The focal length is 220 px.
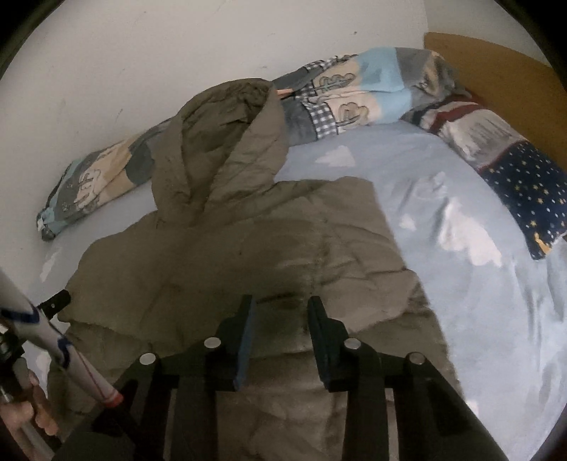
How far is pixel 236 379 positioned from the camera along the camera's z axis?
65 mm

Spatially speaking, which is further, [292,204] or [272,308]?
[292,204]

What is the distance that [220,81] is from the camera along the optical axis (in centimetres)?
73.6

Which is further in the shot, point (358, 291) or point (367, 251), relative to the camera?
point (367, 251)

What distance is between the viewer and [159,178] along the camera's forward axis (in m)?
0.349

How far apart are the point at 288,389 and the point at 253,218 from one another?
0.194 m

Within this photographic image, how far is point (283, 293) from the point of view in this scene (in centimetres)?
17.6

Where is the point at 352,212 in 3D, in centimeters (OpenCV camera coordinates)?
(8.0, -3.5, 23.1)

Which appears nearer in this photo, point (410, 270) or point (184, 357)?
point (184, 357)

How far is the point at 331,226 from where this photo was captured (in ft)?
0.731

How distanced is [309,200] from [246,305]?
0.184 meters

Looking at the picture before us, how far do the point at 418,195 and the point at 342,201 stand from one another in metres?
0.176

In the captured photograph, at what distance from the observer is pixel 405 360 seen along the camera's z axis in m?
0.065

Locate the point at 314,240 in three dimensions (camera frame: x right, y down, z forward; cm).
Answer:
(3.4, -0.4, 21.4)

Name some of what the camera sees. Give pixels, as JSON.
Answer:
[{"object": "olive puffer jacket", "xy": [247, 248]}, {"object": "star-print pillow", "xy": [528, 187]}]

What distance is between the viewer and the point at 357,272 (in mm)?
184

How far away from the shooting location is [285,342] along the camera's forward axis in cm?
16.1

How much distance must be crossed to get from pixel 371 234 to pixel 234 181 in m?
0.226
